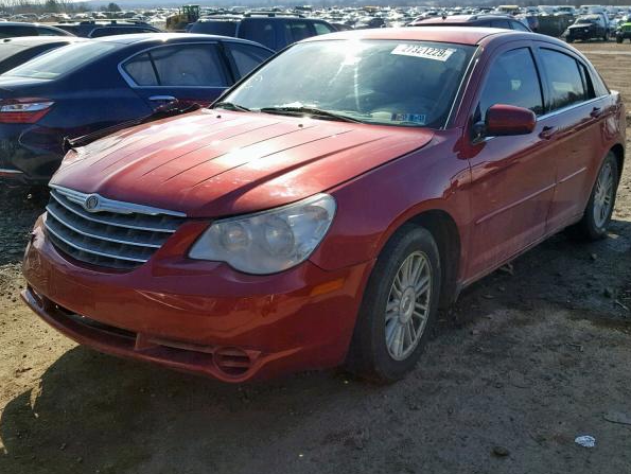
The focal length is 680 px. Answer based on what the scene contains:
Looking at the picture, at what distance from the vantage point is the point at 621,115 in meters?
5.79

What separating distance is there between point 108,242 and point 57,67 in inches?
157

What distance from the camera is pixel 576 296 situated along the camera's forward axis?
468cm

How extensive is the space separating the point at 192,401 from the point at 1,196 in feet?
14.5

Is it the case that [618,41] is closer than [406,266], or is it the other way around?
[406,266]

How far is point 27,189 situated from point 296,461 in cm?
513

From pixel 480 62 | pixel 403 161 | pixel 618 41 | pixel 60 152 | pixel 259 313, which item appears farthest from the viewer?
pixel 618 41

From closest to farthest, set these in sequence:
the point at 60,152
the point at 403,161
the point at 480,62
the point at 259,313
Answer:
the point at 259,313, the point at 403,161, the point at 480,62, the point at 60,152

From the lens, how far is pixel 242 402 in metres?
3.29

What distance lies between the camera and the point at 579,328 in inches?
164

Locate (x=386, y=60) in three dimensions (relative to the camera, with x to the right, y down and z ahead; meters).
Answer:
(0.43, -1.06, 4.14)

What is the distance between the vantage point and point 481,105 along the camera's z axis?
3.93 meters

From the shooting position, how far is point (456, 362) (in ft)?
12.1

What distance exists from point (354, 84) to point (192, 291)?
1911 mm

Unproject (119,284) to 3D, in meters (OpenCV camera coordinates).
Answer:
(-0.81, 0.20, 2.83)

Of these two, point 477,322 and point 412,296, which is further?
point 477,322

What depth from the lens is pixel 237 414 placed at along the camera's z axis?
3205mm

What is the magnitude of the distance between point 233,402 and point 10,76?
179 inches

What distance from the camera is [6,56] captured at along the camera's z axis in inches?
327

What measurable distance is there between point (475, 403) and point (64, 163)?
8.13ft

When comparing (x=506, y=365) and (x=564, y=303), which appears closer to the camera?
(x=506, y=365)

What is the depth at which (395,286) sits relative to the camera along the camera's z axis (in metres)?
3.33

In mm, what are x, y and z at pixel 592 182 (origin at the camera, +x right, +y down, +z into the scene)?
(2168, -424, 5348)
